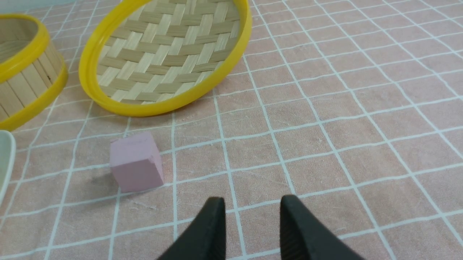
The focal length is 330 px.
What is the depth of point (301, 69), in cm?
39.8
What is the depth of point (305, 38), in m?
0.456
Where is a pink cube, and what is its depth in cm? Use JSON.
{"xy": [135, 163], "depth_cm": 26.3}
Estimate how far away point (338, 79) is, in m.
0.374
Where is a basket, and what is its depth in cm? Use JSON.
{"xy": [33, 66], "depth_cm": 37.7}
